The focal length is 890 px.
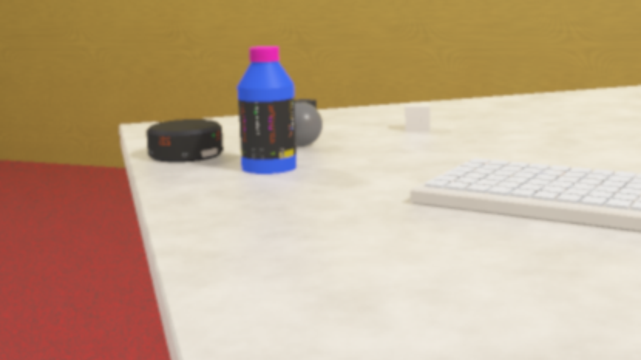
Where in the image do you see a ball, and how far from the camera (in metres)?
(308, 124), 1.002 metres

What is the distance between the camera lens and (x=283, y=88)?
0.885 meters

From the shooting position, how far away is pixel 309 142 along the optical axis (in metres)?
1.017

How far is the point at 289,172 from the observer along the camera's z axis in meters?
0.904

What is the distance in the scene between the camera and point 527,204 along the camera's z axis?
715 millimetres

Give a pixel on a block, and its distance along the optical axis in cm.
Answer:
[417, 118], 109.2 cm

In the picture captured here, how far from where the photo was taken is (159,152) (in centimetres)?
96.4

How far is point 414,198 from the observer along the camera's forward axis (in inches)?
30.25

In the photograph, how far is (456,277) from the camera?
0.592m

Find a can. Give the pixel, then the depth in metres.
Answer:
[184, 141], 0.955 metres

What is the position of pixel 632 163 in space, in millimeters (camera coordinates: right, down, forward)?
(309, -17, 897)

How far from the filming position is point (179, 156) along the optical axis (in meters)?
0.959
